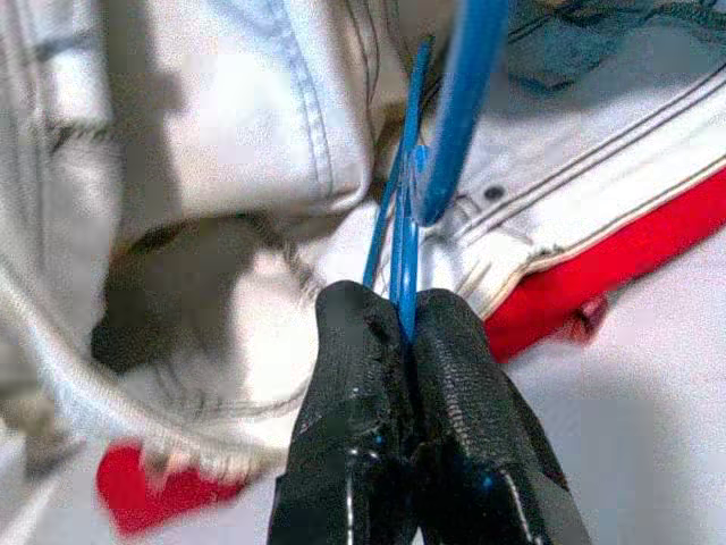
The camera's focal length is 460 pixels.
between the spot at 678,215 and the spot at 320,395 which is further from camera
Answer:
the spot at 678,215
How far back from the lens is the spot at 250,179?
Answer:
approximately 17.9 centimeters
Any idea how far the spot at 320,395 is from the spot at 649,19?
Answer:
approximately 24.2 centimeters
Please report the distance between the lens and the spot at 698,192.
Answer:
approximately 16.7 centimeters
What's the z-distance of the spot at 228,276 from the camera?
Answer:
approximately 20.1 centimeters
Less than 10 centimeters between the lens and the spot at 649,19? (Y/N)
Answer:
N
